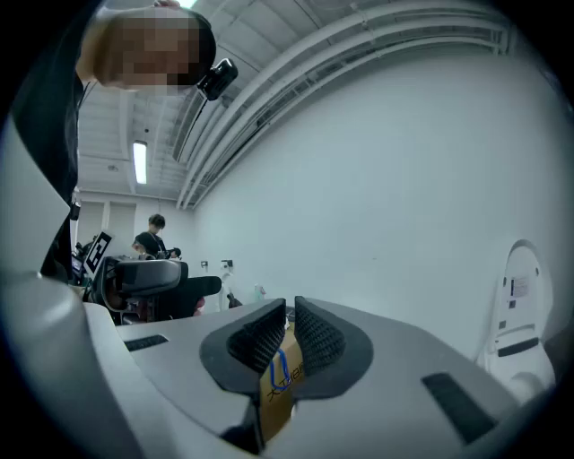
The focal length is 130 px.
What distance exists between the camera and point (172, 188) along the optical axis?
2.67m

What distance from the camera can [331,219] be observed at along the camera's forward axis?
93.6 cm

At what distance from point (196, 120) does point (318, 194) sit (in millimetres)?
1696

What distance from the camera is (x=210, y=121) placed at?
1.24 m

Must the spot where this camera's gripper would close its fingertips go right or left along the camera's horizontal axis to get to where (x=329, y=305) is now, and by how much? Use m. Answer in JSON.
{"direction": "right", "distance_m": 0.038}

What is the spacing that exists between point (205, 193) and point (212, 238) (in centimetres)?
105.6

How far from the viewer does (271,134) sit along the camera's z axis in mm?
1435

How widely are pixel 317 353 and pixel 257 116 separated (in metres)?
1.92

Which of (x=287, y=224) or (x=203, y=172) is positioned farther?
(x=203, y=172)

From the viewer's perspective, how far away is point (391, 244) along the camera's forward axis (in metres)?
0.68

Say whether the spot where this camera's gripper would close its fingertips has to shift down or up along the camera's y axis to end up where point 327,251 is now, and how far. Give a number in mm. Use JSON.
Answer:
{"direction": "down", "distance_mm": 95}

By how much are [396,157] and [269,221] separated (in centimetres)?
117.1

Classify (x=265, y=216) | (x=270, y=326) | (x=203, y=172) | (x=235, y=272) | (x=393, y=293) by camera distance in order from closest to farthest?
1. (x=270, y=326)
2. (x=393, y=293)
3. (x=265, y=216)
4. (x=235, y=272)
5. (x=203, y=172)

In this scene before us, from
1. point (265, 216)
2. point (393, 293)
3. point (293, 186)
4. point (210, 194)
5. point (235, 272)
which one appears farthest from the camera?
point (210, 194)

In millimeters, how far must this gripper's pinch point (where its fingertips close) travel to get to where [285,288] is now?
1167

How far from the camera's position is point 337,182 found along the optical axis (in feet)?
2.99

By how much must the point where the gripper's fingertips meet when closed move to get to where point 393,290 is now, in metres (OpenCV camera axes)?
(0.619, 0.295, 0.538)

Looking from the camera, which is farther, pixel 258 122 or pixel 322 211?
pixel 258 122

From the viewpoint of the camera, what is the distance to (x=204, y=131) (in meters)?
1.35

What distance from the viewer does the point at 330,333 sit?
6.6 centimetres

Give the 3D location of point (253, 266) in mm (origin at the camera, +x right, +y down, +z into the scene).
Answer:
(-404, 412, 1498)

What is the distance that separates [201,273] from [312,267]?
293.5 cm

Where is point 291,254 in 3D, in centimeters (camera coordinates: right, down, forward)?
(2.7, 20.1, 114.8)

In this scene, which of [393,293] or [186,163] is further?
[186,163]

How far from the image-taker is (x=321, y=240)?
0.98m

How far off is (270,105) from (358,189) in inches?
52.64

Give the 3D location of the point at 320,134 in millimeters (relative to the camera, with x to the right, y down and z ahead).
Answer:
(272, -820, 1008)
